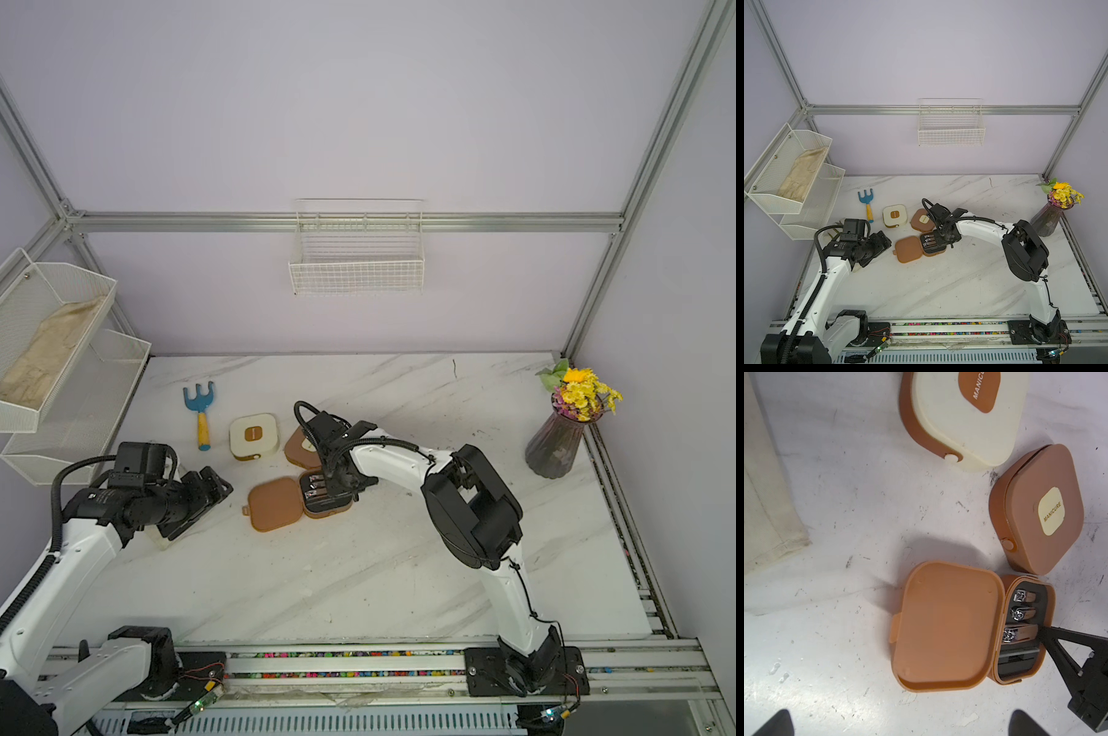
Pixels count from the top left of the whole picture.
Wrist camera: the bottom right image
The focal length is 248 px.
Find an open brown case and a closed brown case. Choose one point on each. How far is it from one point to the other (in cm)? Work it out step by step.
Open brown case: pixel (946, 626), depth ≈ 23.0 cm
Closed brown case: pixel (1038, 508), depth ≈ 24.8 cm
Gap in the image plane ≈ 14.4 cm
Depth gap = 24.8 - 23.0 = 1.8 cm
Straight-line distance = sqrt(gap in the image plane^2 + depth gap^2) = sqrt(14.4^2 + 1.8^2) = 14.5 cm
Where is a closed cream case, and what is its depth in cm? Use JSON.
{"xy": [962, 416], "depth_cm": 19.0}
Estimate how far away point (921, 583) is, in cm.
21.5
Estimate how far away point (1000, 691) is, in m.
0.30
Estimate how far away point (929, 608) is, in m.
0.22
